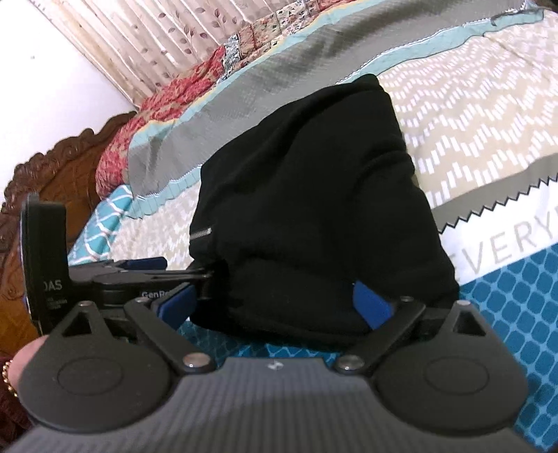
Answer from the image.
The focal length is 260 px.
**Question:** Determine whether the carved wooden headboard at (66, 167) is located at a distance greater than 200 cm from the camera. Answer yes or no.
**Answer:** No

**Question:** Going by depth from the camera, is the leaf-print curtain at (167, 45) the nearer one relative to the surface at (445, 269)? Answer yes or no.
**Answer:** No

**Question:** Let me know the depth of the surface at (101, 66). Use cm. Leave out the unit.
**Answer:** 119.7

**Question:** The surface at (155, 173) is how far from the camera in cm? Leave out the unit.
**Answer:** 82.6

